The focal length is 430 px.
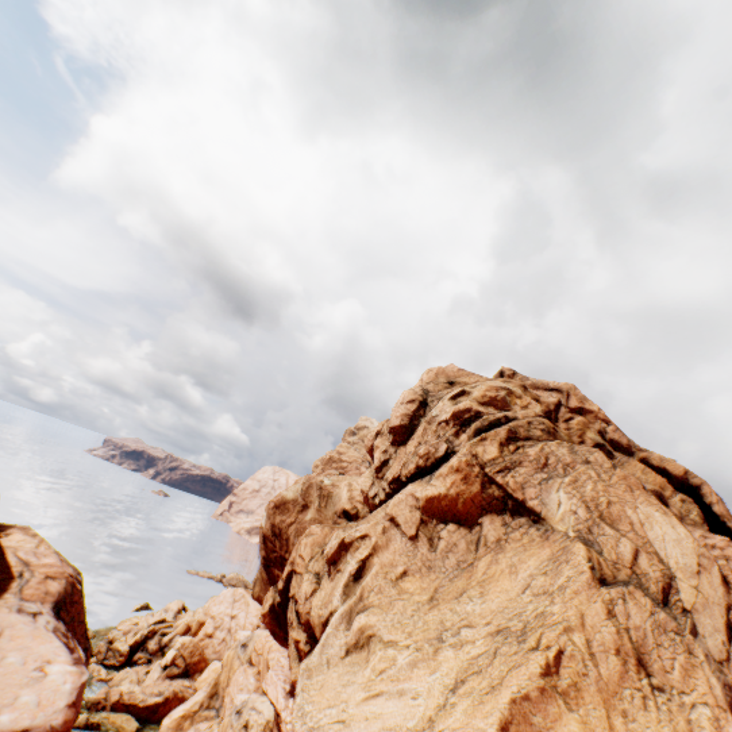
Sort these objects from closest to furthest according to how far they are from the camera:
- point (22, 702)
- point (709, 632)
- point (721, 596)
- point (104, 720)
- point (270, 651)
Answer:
point (22, 702) < point (709, 632) < point (721, 596) < point (270, 651) < point (104, 720)

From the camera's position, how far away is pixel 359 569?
21912 millimetres

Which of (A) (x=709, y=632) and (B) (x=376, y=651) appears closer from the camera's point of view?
(B) (x=376, y=651)

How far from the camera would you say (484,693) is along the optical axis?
15580 millimetres

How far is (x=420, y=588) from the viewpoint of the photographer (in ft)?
68.6

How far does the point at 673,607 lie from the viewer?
2003 cm

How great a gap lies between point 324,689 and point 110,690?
1355 inches

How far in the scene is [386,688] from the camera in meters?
16.7

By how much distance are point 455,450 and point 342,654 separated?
40.5ft

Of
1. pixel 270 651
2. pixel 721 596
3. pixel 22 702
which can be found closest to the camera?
pixel 22 702

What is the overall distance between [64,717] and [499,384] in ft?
93.9

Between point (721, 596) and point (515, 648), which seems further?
point (721, 596)

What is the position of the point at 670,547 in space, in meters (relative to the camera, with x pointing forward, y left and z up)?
(22.40, -15.86, -9.59)

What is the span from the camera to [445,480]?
24373mm

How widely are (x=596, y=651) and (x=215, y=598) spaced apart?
154ft

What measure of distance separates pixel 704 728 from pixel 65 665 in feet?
90.9

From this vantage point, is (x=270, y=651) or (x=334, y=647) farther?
(x=270, y=651)

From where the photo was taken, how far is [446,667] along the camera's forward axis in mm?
17026

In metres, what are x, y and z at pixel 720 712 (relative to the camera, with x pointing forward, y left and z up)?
(16.71, -13.87, -13.65)

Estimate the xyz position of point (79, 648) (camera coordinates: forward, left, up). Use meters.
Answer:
(24.01, 16.19, -16.13)

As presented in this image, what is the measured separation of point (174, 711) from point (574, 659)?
40.1 metres

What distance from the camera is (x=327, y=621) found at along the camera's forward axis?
20971 millimetres

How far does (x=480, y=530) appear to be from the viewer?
23.3 meters
